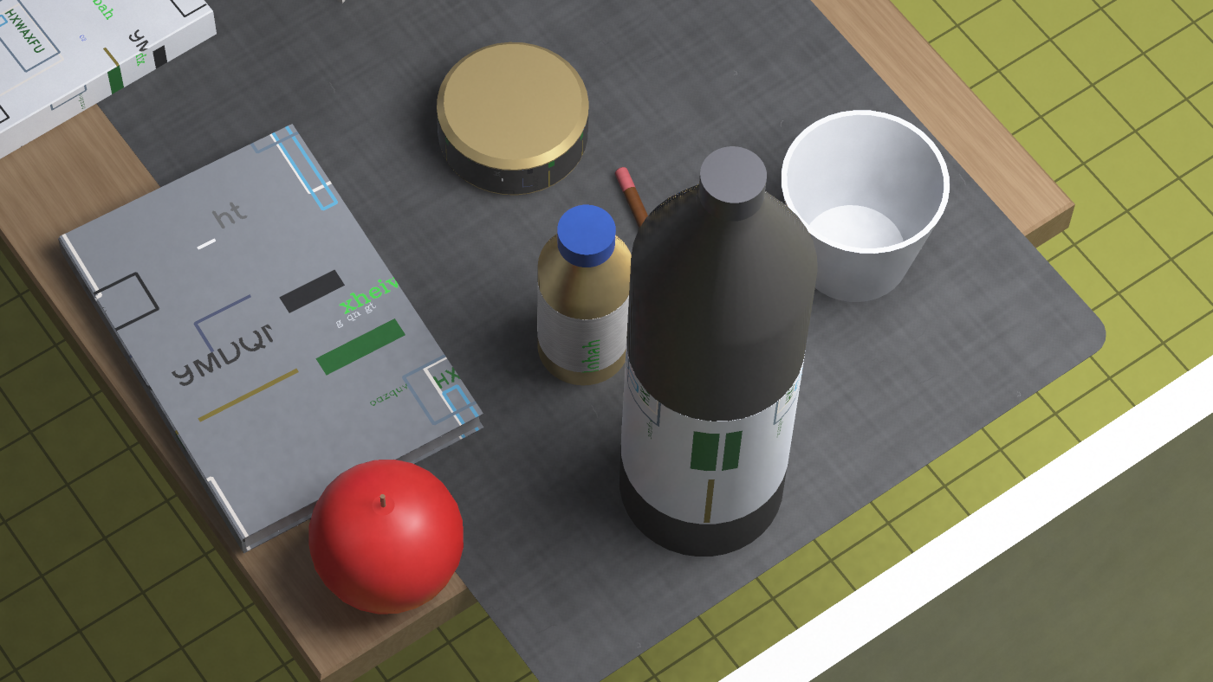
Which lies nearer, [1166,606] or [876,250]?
[1166,606]

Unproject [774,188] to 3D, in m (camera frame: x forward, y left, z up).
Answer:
(1.794, -0.094, 0.086)

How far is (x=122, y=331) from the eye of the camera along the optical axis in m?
1.72

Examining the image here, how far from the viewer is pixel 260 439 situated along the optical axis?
1.69 m

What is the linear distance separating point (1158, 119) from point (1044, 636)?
132.8 centimetres

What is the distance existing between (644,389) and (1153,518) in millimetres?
293

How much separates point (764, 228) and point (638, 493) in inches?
9.68

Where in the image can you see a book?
[268, 333]

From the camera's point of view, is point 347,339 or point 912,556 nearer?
point 912,556

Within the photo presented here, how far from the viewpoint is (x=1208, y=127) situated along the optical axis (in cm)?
266.3

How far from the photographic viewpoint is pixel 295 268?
174.2 cm

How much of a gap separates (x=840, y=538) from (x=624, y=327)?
0.81 m

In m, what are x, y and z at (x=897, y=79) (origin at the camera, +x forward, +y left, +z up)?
(1.832, -0.167, 0.151)

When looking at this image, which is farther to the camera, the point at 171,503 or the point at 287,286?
the point at 171,503

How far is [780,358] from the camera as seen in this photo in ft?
4.96

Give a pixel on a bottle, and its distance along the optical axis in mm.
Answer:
(583, 298), 1652 mm

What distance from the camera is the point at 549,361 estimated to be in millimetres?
1723

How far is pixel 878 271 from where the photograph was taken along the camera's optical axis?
67.51 inches

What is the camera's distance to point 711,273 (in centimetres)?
145.9
